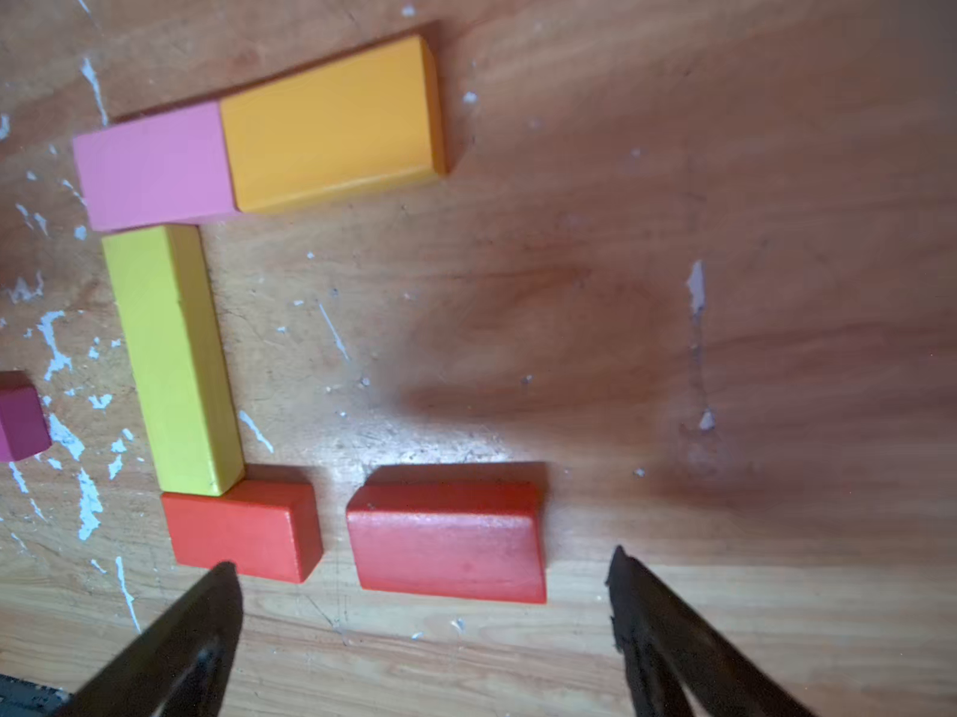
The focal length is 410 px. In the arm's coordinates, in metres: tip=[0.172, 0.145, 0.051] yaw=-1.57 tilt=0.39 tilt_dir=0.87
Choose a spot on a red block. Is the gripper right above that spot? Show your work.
Red block: at (440, 538)
Spot straight below the gripper: (458, 514)
Error right in the image ≈ -0.006 m
Error up in the image ≈ -0.008 m
Image right, in the arm's axes = (cos(yaw), sin(yaw)) = (cos(-1.57), sin(-1.57)) = (0.001, -1.000)
Image up, in the arm's axes = (-sin(yaw), cos(yaw)) = (1.000, 0.001)
Move = error right × image right + error up × image up = -0.006 × (0.001, -1.000) + (-0.008) × (1.000, 0.001) = (-0.008, 0.006) m
Target = tip + move = (0.172, 0.145) + (-0.008, 0.006) = (0.164, 0.151) m
Length of the move = √((-0.008)² + 0.006²) = 0.010 m
Lined up (within 0.02 m)? 0.010 < 0.02, so yes
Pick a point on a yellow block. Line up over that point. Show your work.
Yellow block: at (336, 131)
Spot straight below the gripper: (458, 514)
Error right in the image ≈ -0.035 m
Error up in the image ≈ 0.101 m
Image right, in the arm's axes = (cos(yaw), sin(yaw)) = (cos(-1.57), sin(-1.57)) = (0.001, -1.000)
Image up, in the arm's axes = (-sin(yaw), cos(yaw)) = (1.000, 0.001)
Move = error right × image right + error up × image up = -0.035 × (0.001, -1.000) + 0.101 × (1.000, 0.001) = (0.101, 0.035) m
Target = tip + move = (0.172, 0.145) + (0.101, 0.035) = (0.273, 0.180) m
Length of the move = √(0.101² + 0.035²) = 0.107 m
Lined up before moving (within 0.02 m)? 0.107 ≥ 0.02, so no
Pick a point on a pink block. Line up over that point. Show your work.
Pink block: at (155, 163)
Spot straight below the gripper: (458, 514)
Error right in the image ≈ -0.099 m
Error up in the image ≈ 0.097 m
Image right, in the arm's axes = (cos(yaw), sin(yaw)) = (cos(-1.57), sin(-1.57)) = (0.001, -1.000)
Image up, in the arm's axes = (-sin(yaw), cos(yaw)) = (1.000, 0.001)
Move = error right × image right + error up × image up = -0.099 × (0.001, -1.000) + 0.097 × (1.000, 0.001) = (0.097, 0.099) m
Target = tip + move = (0.172, 0.145) + (0.097, 0.099) = (0.269, 0.244) m
Length of the move = √(0.097² + 0.099²) = 0.139 m
Lined up before moving (within 0.02 m)? 0.139 ≥ 0.02, so no
